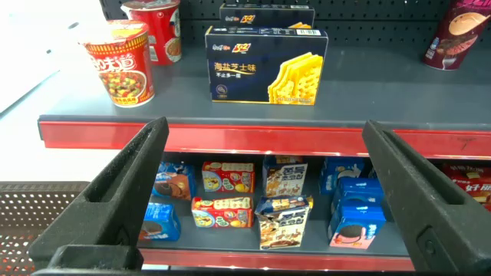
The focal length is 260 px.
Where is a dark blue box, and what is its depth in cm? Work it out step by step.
Position in the image: (264, 65)
Edges: (208, 63), (321, 67)
Size in pixels = sqrt((321 - 208)^2 + (67 - 63)^2) = 113 px
Actual size: about 15.3 cm
Distance from the camera = focal length * actual size / size in pixels = 260 * 15.3 / 113 = 35.2 cm
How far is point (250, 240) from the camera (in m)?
0.647
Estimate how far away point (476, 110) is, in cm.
38.0
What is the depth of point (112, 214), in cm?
7.6
